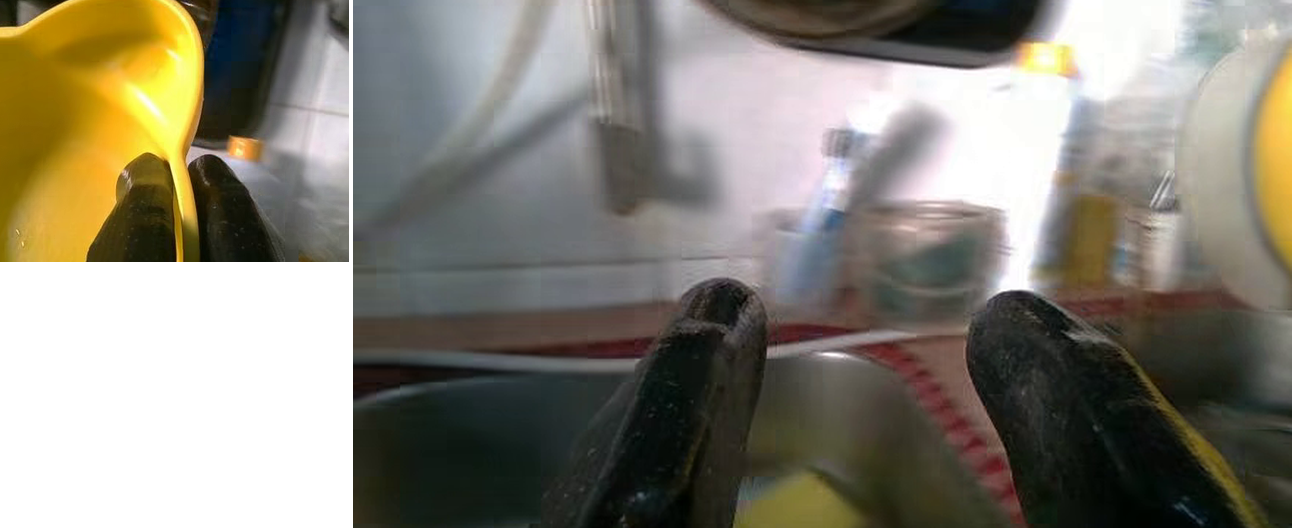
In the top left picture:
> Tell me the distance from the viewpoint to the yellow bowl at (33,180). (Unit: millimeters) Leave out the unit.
129
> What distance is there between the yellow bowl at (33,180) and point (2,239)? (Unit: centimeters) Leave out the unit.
2.5
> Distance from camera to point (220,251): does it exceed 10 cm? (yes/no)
no
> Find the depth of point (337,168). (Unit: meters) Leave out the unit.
0.445
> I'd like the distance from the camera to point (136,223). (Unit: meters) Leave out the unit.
0.062
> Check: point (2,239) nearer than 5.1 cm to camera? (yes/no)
no
